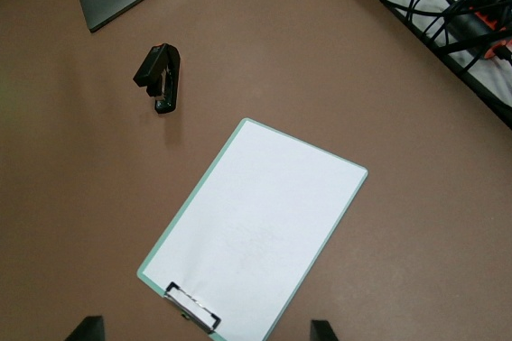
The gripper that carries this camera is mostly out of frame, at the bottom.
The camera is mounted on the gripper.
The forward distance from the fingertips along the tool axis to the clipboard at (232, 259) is three hundred twenty-eight millimetres.
